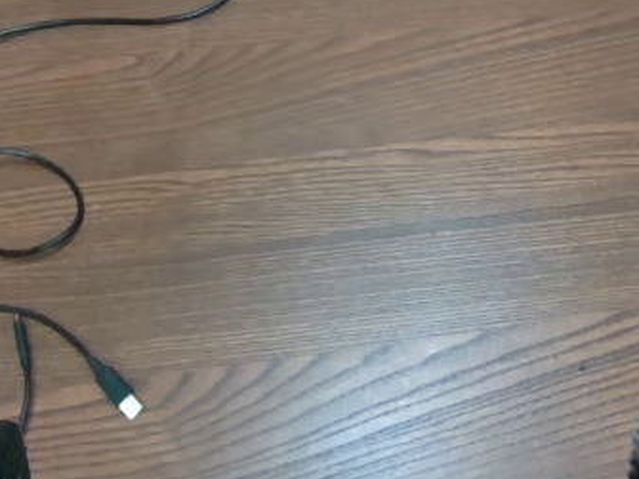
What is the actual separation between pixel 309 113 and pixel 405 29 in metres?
0.126

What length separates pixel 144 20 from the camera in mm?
560

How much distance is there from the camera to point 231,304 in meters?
0.453

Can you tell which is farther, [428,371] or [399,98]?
[399,98]

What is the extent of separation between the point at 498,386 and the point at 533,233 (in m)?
0.124

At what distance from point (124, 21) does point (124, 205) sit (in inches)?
7.30

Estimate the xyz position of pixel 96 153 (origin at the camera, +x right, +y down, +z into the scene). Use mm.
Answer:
(-180, -69, 504)

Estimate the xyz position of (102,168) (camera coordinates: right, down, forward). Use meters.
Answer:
(-0.173, -0.056, 0.498)

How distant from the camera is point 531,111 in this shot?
522mm

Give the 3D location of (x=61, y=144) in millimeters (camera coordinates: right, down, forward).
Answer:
(-209, -78, 508)

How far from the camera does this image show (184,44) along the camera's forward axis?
551 millimetres

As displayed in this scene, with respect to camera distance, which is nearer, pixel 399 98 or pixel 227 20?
pixel 399 98

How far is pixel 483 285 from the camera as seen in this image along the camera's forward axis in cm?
45.9

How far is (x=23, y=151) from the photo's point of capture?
502mm

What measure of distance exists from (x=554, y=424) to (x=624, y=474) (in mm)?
54

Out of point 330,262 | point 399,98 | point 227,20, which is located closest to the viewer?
point 330,262

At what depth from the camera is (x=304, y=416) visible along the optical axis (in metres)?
0.420

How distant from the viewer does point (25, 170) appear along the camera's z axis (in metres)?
0.498

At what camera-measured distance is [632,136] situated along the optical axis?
51.2 cm

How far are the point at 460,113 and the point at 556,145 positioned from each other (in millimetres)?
83

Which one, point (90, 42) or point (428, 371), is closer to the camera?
point (428, 371)

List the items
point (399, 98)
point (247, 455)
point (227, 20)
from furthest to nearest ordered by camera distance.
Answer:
point (227, 20) > point (399, 98) > point (247, 455)

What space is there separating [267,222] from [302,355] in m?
0.108
